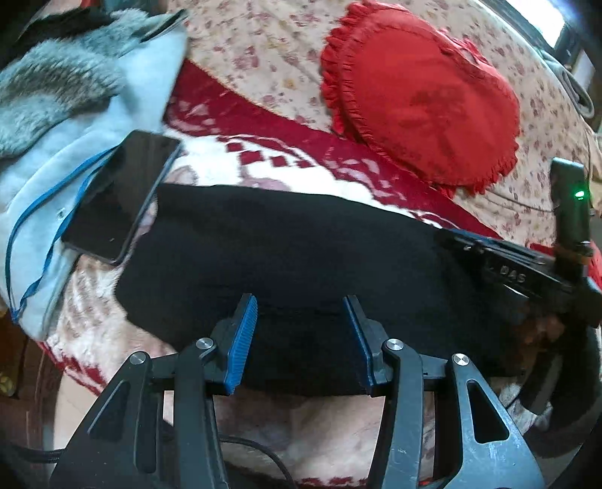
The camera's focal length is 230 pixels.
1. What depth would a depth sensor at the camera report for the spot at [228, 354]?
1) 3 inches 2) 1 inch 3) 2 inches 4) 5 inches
1
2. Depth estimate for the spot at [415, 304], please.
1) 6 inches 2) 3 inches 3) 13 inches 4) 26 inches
1
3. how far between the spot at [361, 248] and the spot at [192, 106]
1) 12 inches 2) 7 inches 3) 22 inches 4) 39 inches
1
